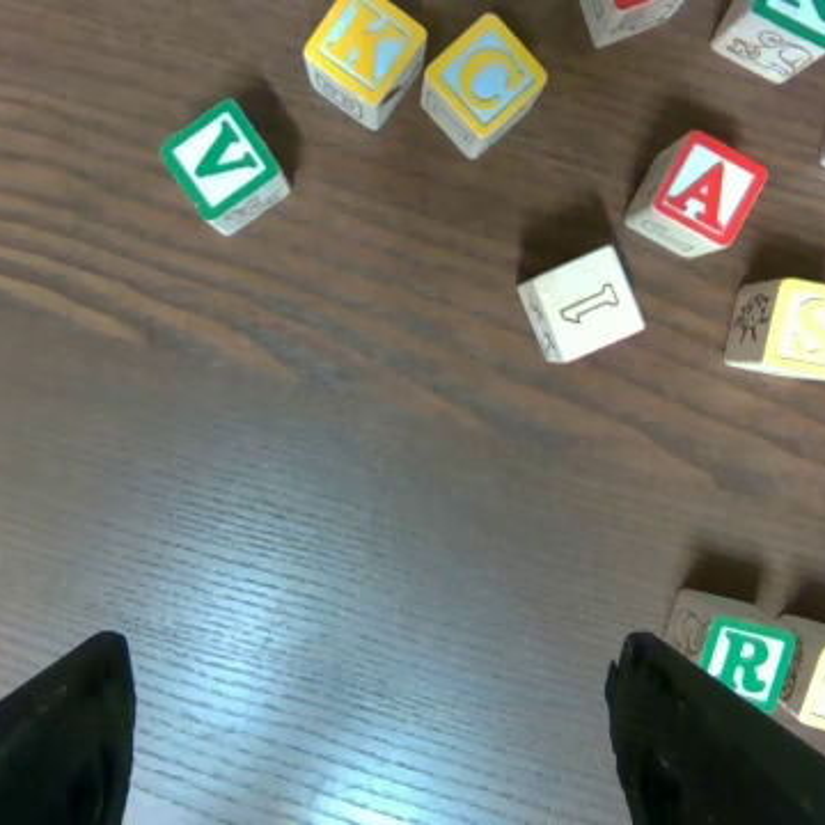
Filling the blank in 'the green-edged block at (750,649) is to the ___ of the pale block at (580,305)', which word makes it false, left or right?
left

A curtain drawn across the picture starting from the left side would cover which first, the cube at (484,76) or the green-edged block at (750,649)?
the cube

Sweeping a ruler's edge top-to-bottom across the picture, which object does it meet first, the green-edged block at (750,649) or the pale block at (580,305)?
the pale block

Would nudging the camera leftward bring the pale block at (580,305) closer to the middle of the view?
no

